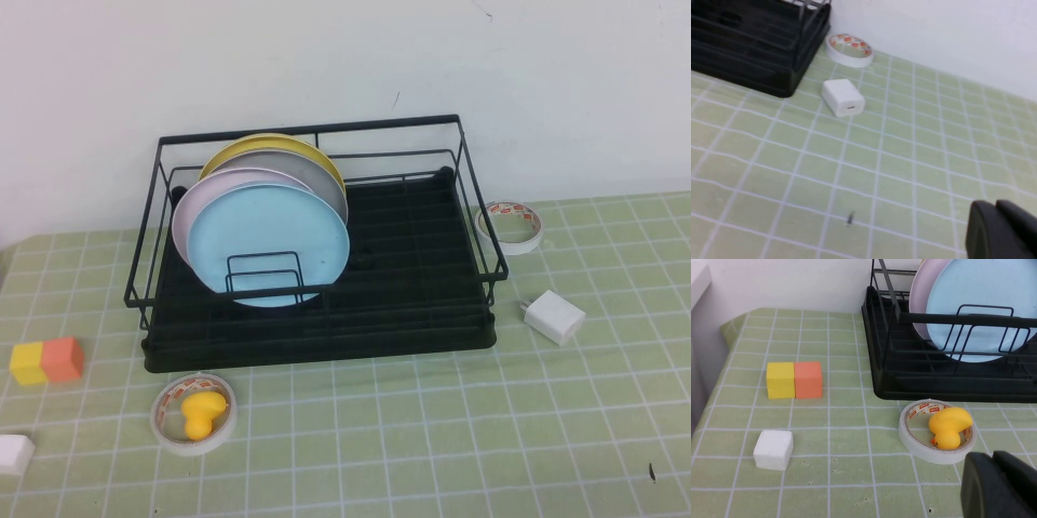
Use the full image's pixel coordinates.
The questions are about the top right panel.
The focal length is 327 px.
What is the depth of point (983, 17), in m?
0.64
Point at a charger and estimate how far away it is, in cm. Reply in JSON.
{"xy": [843, 97], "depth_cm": 48.3}
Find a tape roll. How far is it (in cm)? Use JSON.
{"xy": [849, 48], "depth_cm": 66.1}
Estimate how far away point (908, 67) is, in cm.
67.8
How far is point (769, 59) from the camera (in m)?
0.46
